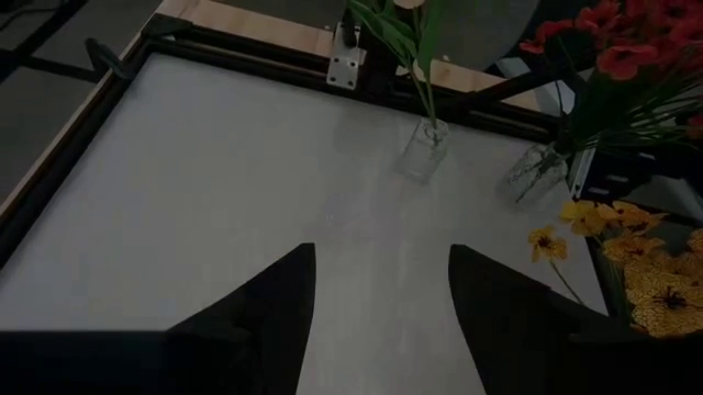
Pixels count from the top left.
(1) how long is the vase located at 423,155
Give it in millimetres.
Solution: About 97 millimetres
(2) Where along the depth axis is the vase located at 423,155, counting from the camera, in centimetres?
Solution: About 50.5 centimetres
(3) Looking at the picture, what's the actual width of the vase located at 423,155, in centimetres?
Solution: About 5.4 centimetres
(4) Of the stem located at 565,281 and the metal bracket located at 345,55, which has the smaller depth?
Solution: The stem
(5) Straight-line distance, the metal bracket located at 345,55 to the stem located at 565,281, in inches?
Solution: About 20.3 inches
